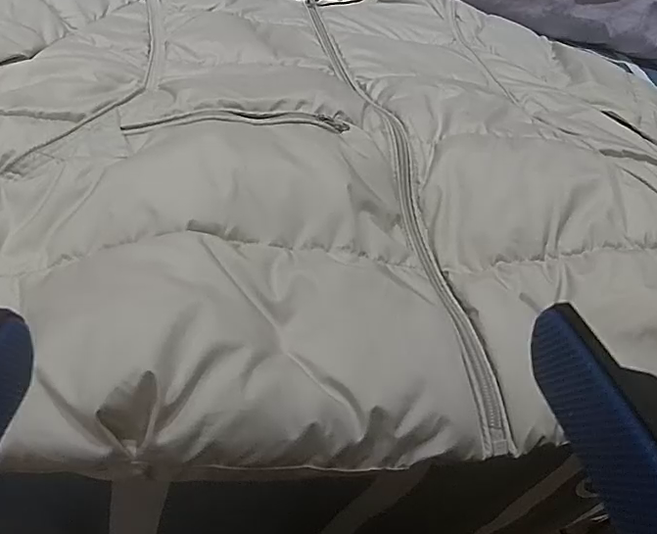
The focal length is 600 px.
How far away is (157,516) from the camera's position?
0.291 meters

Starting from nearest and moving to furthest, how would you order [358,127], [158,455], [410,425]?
1. [158,455]
2. [410,425]
3. [358,127]

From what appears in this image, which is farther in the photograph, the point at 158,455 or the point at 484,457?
the point at 484,457

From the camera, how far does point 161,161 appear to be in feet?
0.875

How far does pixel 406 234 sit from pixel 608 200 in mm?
142

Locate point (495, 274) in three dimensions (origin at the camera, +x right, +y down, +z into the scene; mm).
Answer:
(84, 6, 296)

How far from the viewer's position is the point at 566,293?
29.0 cm

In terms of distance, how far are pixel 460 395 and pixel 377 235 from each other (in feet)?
0.292

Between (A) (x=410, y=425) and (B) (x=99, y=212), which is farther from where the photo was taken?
(B) (x=99, y=212)

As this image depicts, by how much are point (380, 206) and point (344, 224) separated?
0.113 ft

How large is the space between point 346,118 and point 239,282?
151 mm

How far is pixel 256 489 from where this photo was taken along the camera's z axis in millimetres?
279

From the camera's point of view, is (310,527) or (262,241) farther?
(310,527)

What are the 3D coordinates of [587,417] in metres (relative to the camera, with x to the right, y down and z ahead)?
(0.045, 0.028, 0.096)

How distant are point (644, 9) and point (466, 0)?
0.263 m

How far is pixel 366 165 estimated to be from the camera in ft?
1.024

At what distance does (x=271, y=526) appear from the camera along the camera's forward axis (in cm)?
33.2

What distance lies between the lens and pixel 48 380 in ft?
0.580

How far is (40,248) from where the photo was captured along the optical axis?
9.44 inches

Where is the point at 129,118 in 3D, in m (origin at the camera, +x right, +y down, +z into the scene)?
(-0.109, -0.080, 0.309)

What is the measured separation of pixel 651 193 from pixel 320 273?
26.0 centimetres

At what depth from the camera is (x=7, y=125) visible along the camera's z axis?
0.277 meters

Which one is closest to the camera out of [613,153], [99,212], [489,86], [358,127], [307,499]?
[99,212]
